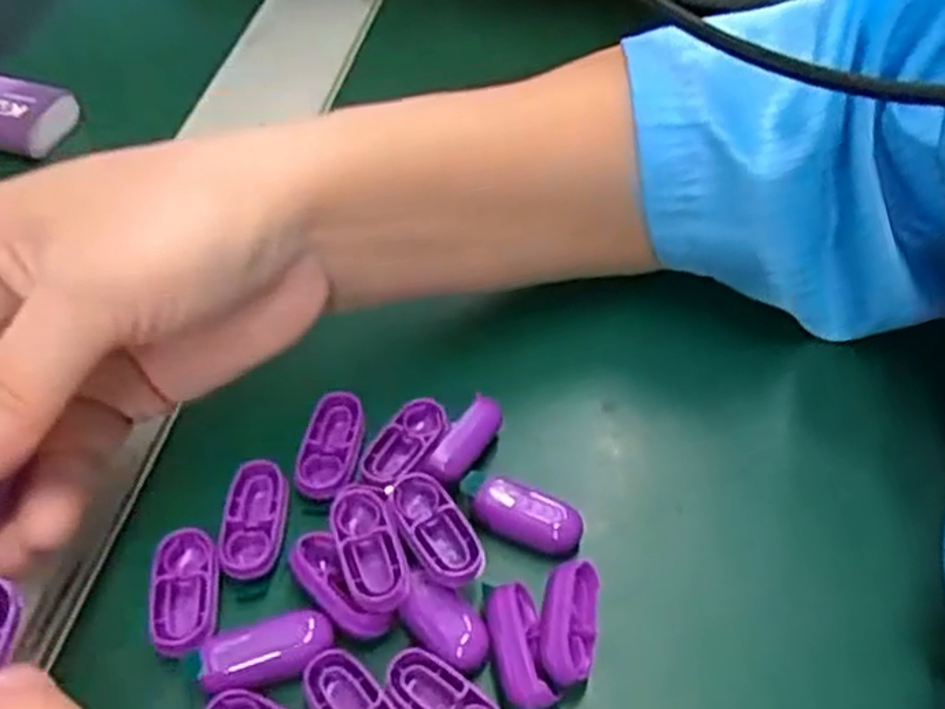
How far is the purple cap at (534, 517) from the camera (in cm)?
25.2
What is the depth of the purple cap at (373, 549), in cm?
23.2
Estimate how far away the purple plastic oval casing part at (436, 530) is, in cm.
23.7
